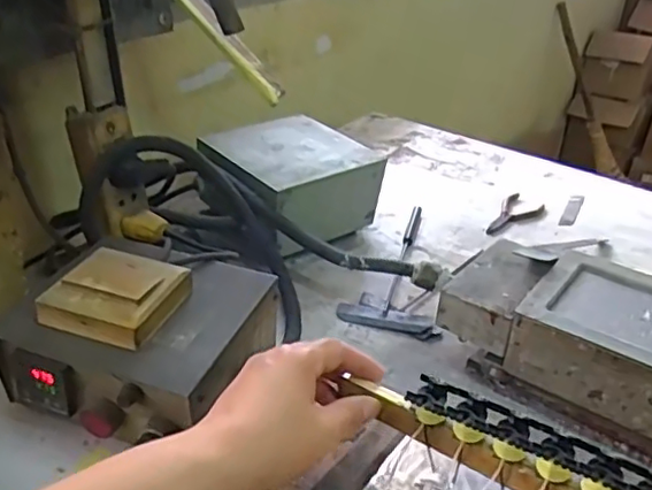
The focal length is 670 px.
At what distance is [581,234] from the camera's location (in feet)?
2.879

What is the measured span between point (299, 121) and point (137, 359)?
18.81 inches

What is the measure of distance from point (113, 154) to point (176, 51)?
33.2 centimetres

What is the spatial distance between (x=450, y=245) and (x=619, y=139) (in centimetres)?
179.2

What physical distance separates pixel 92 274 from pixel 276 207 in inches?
9.82

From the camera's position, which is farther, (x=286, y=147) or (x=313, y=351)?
(x=286, y=147)

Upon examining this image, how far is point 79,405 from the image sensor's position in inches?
20.12

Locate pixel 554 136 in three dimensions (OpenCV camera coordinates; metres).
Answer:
(0.786, -0.373, 2.319)

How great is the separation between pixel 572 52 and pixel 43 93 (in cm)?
186.7

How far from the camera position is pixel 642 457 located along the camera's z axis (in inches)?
21.73

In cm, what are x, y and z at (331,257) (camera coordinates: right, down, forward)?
(0.6, 1.3, 69.7)

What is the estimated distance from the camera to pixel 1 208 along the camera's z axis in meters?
0.595

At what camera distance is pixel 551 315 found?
0.558 m

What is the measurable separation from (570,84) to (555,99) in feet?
0.330

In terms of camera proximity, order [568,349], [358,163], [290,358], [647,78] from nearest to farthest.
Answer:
[290,358] < [568,349] < [358,163] < [647,78]

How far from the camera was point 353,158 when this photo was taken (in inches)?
31.50

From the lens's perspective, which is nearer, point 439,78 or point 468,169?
point 468,169

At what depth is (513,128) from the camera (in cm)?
205.3

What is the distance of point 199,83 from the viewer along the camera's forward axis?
0.974 m

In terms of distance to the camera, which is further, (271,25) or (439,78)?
(439,78)

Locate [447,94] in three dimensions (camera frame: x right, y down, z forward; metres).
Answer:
(0.305, -0.375, 1.686)

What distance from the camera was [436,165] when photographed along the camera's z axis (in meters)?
1.039

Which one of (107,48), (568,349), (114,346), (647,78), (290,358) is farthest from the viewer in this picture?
(647,78)
